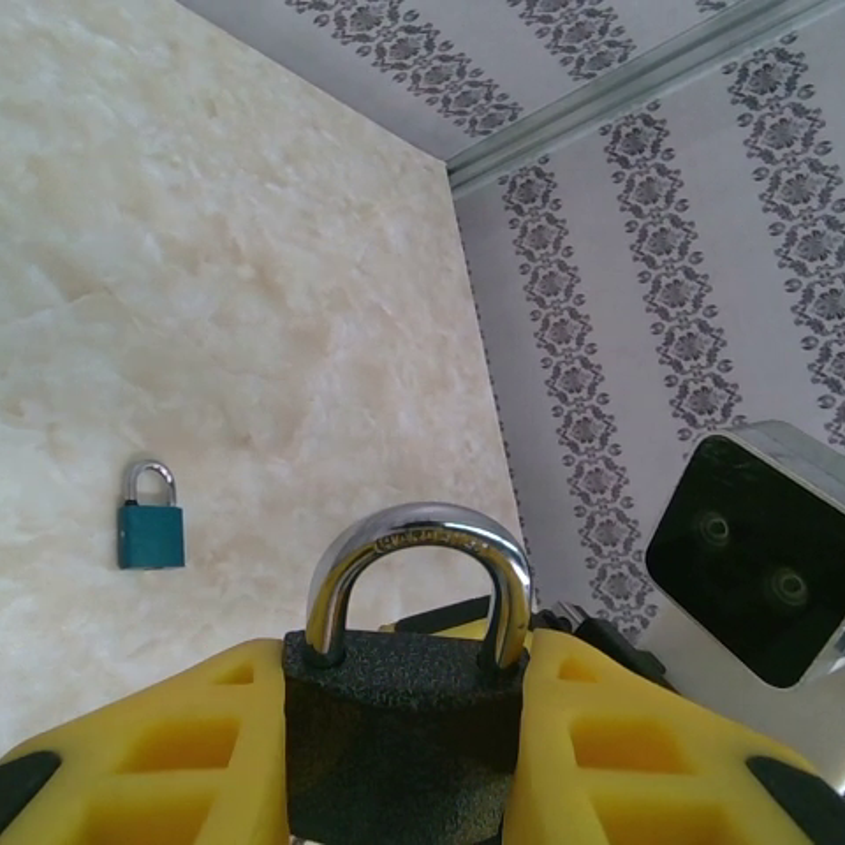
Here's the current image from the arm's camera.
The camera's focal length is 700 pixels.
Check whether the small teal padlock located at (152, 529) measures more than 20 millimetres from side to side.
yes
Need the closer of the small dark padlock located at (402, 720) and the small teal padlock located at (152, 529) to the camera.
small dark padlock
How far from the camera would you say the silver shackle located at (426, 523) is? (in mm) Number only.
75
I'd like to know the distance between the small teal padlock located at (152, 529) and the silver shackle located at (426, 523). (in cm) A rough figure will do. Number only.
34
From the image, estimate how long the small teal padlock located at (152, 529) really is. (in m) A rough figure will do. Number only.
0.06
